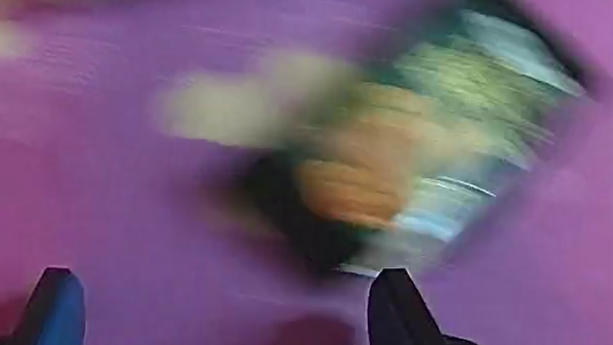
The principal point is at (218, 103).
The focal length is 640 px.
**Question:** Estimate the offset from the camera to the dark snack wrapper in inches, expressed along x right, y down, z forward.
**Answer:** (1.7, 0.3, 5.7)

